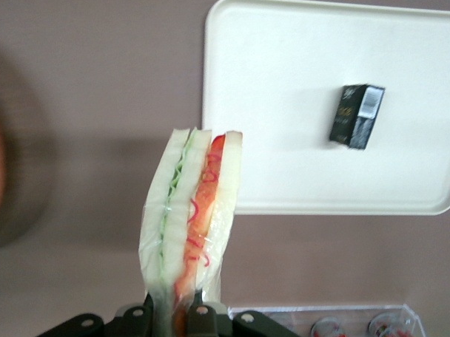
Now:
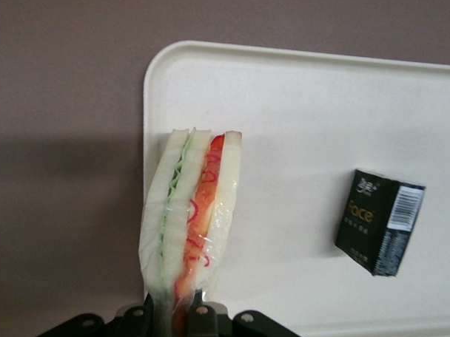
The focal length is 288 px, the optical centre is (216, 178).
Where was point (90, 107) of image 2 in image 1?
[171, 40]
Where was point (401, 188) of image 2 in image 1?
[368, 88]
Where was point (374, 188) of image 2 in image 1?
[352, 92]
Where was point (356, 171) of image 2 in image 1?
[344, 86]
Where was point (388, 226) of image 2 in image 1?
[359, 114]
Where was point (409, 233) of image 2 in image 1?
[374, 119]
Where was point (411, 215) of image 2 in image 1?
[375, 107]
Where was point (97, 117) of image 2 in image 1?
[175, 47]
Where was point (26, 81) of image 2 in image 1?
[133, 24]
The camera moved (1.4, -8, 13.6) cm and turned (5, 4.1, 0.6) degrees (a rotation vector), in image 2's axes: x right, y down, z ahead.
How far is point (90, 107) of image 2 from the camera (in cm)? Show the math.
In image 1: (171, 40)
Lens distortion: small
Corrected for the turn = (171, 40) rotated by (-5, -4.1, -0.6) degrees = (150, 69)
Disparity in x = 150 − 90 = 60 px
Pixels from centre = 150 − 216 = -66 px
Depth = (focal length × move right − pixels from centre × move ahead) / disparity = (288 × 1.4 − (-66) × 13.6) / 60 = (403.2 − (-897.6)) / 60 = 1300.8 / 60 = 21.7 cm
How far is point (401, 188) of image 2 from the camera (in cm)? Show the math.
In image 1: (368, 88)
Lens distortion: small
Corrected for the turn = (368, 88) rotated by (-5, -4.1, -0.6) degrees = (339, 116)
Disparity in y = 116 − 188 = -72 px
Pixels from centre = 116 − 178 = -62 px
Depth = (focal length × move down − pixels from centre × move ahead) / disparity = (288 × (-8) − (-62) × 13.6) / (-72) = (-2304 − (-843.2)) / (-72) = -1460.8 / (-72) = 20.3 cm
